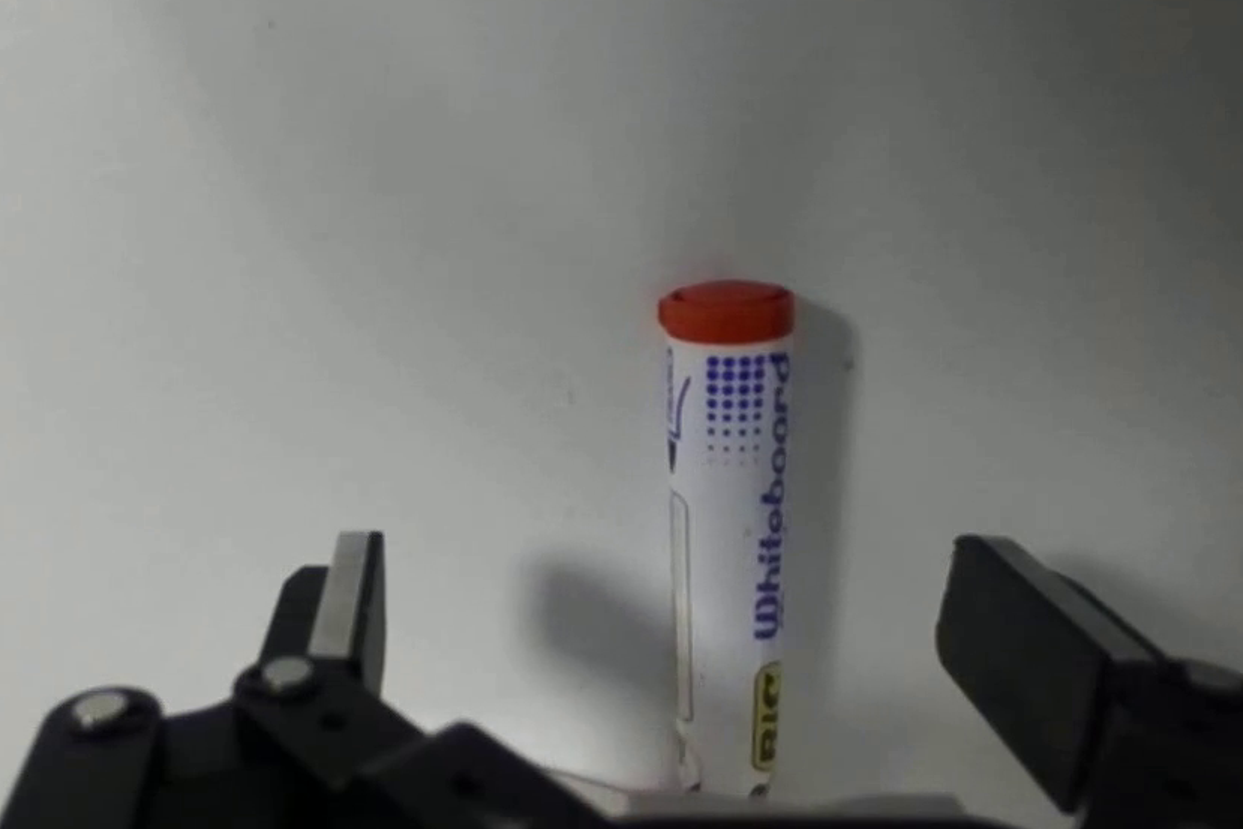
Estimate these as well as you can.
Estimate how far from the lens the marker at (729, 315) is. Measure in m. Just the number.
0.177

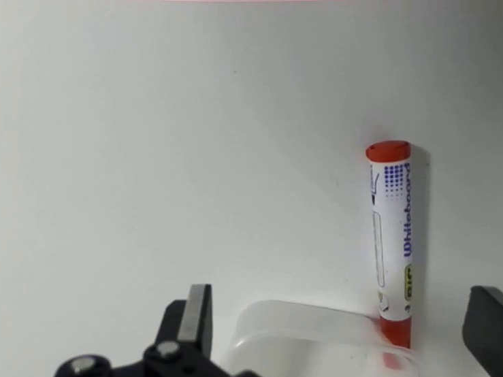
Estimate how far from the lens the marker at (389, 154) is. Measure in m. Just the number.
0.245

